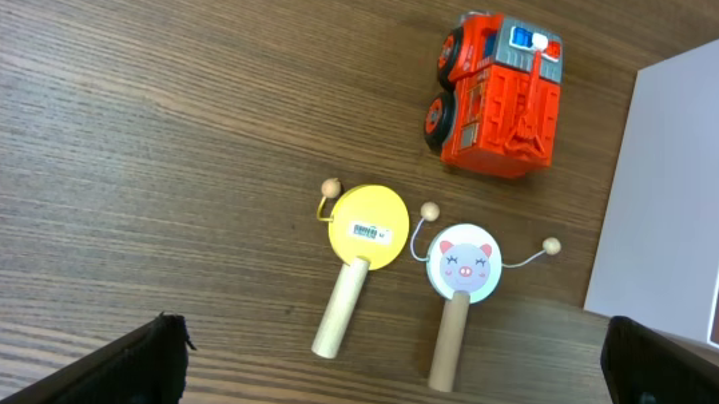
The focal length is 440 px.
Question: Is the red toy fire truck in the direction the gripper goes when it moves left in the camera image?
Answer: no

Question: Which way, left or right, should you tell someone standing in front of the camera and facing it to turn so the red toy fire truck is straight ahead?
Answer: left

